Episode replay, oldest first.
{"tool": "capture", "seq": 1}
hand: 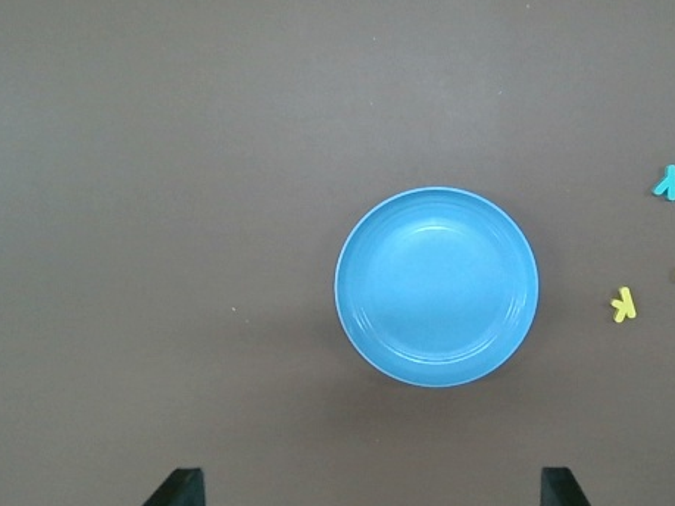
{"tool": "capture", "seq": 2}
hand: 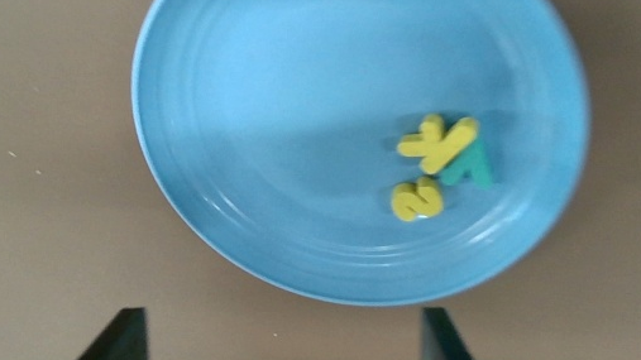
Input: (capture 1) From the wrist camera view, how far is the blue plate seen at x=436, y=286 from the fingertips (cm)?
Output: ~41.0 cm
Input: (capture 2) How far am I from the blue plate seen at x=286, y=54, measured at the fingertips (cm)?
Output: ~11.4 cm
